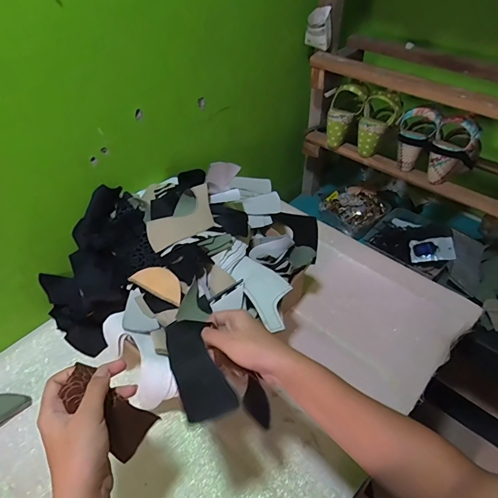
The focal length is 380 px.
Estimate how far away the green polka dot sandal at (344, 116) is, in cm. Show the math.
Endpoints: (355, 83), (330, 148)
True span ≈ 16.8 cm
Span in pixels = √((355 − 330)² + (148 − 83)²) = 70 px
Distance = focal length × true span ÷ span in pixels = 380 × 16.8 ÷ 70 = 91.2 cm
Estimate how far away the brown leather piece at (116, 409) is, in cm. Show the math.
Endpoints: (65, 382), (142, 441)
True span ≈ 9.6 cm
Span in pixels = √((142 − 65)² + (441 − 382)²) = 97 px
Distance = focal length × true span ÷ span in pixels = 380 × 9.6 ÷ 97 = 37.6 cm
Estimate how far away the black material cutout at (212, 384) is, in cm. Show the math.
Endpoints: (166, 327), (268, 428)
True span ≈ 14.9 cm
Span in pixels = √((268 − 166)² + (428 − 327)²) = 144 px
Distance = focal length × true span ÷ span in pixels = 380 × 14.9 ÷ 144 = 39.3 cm
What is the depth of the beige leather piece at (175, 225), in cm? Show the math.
Endpoints: (146, 233), (209, 204)
True span ≈ 12.2 cm
Span in pixels = √((209 − 146)² + (233 − 204)²) = 69 px
Distance = focal length × true span ÷ span in pixels = 380 × 12.2 ÷ 69 = 67.2 cm
